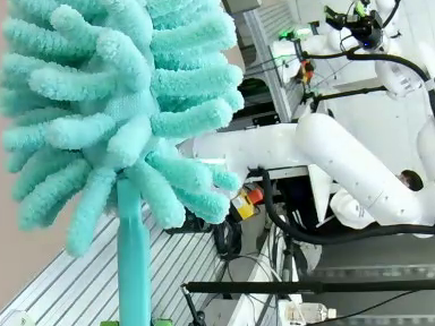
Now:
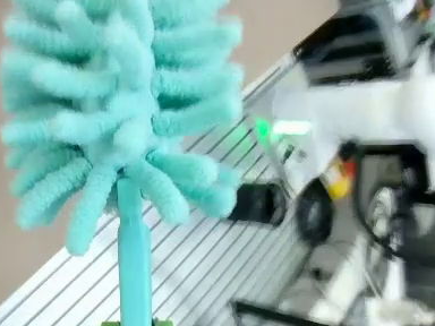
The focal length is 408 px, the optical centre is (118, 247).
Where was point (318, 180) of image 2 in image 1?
[232, 204]
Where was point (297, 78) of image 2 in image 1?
hidden
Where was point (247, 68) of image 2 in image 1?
hidden
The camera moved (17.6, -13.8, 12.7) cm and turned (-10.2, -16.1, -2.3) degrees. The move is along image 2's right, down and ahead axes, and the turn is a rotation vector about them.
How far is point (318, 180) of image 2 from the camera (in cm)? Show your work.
Same point in image 1: (232, 204)
Lens distortion: too large to triangulate
Depth by eye ≈ 91.0 cm
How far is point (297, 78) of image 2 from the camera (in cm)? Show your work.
Same point in image 1: hidden, so can't triangulate
Depth by eye ≈ 78.3 cm
